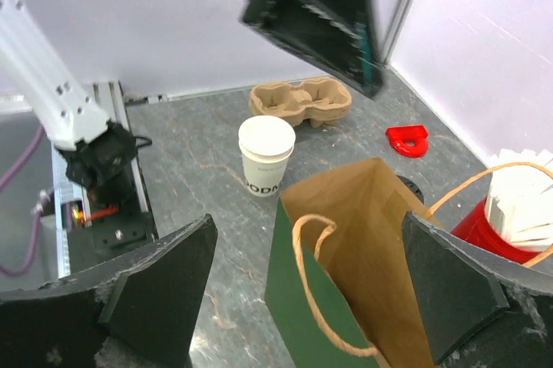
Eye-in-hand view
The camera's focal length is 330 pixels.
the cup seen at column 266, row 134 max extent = 14.1 cm
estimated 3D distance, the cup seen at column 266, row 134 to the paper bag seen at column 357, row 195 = 22.1 cm
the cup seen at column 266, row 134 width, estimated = 7.4 cm
